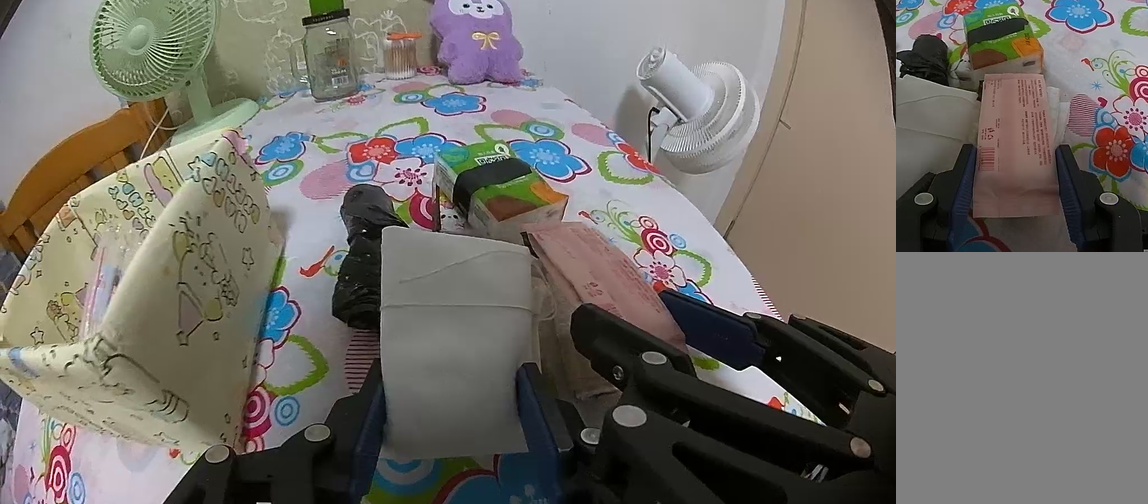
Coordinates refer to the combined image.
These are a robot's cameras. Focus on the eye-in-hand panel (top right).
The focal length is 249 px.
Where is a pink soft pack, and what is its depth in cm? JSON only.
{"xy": [1015, 135], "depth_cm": 12.3}
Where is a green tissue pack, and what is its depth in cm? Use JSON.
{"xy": [1003, 39], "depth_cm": 18.7}
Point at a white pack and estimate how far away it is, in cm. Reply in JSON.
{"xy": [917, 127], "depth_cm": 13.9}
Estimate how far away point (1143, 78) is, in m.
0.200
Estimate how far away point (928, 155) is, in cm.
13.3
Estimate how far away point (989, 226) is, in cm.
14.1
